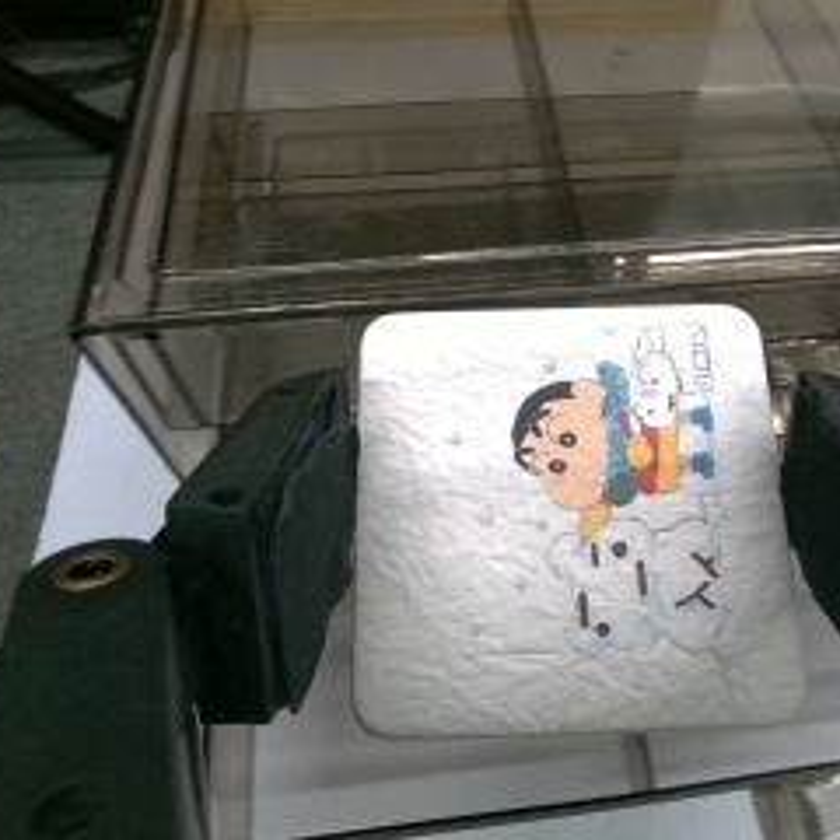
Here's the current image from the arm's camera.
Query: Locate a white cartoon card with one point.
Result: (575, 526)
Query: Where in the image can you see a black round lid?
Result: Not visible.
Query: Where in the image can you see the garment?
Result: No garment visible.
